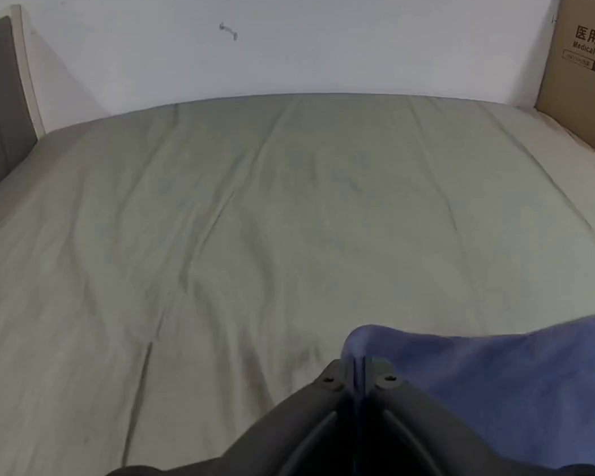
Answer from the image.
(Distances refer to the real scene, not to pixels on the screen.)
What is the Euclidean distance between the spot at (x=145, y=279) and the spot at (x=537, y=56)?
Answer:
43.7 in
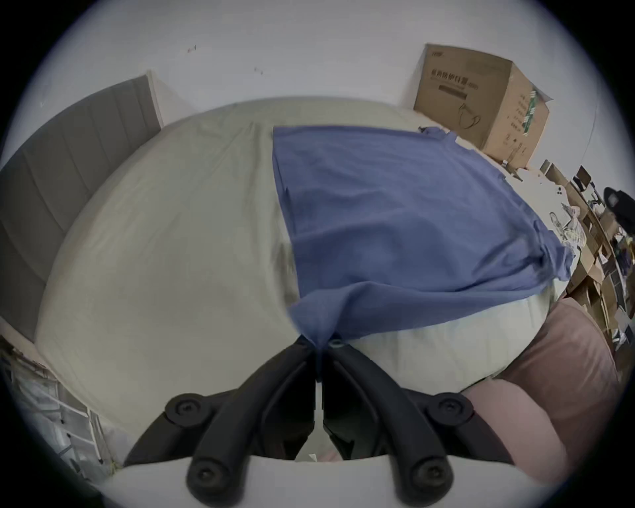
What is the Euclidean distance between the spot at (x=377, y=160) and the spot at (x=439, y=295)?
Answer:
9.1 in
